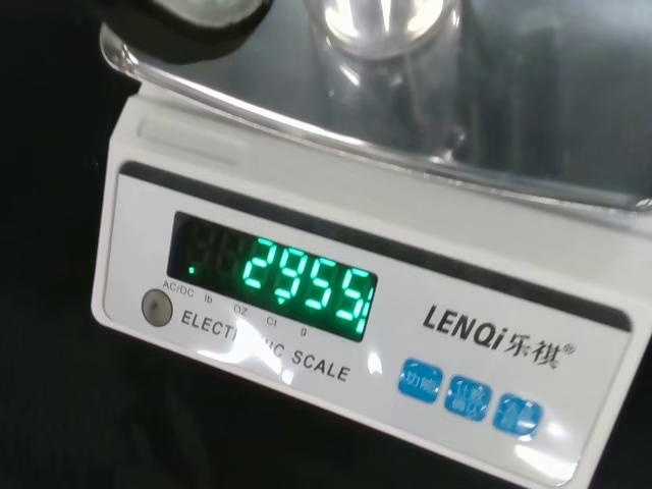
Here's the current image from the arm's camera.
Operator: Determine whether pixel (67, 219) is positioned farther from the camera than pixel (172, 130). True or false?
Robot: true
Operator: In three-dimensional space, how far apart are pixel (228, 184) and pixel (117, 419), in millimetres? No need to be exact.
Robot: about 110 mm
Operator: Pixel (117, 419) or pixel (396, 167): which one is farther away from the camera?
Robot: pixel (117, 419)
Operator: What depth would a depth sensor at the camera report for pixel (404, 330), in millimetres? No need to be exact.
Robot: about 206 mm
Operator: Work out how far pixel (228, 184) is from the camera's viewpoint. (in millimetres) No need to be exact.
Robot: about 214 mm
